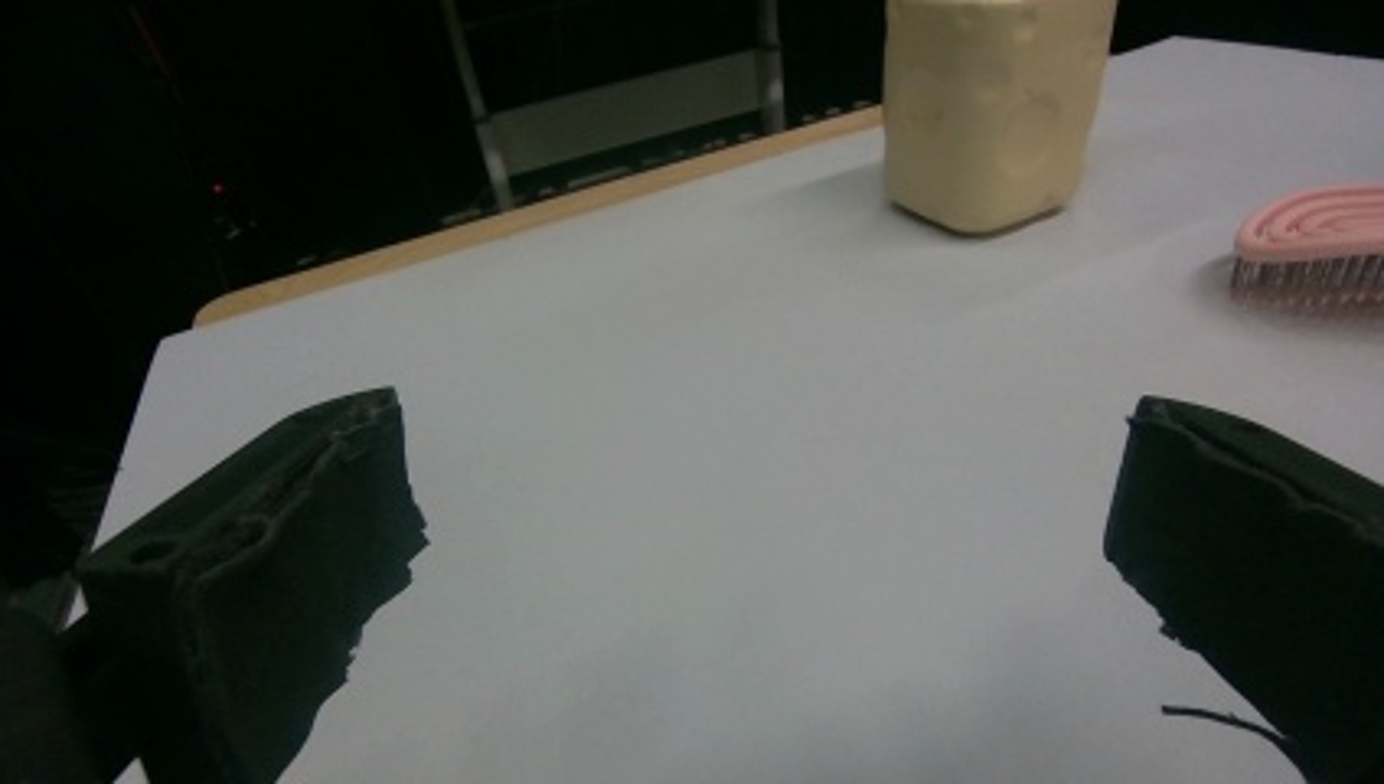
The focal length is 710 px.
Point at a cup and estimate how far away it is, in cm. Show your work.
Position in the image: (993, 106)
Edge pixels: (882, 117), (1091, 117)
Span in pixels = 1091 - 882 = 209 px
True span: about 9.9 cm
Distance from the camera = focal length * true span / span in pixels = 710 * 9.9 / 209 = 33.6 cm
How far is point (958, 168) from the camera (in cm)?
34.3
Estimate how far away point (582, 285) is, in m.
0.38
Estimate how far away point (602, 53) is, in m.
1.76
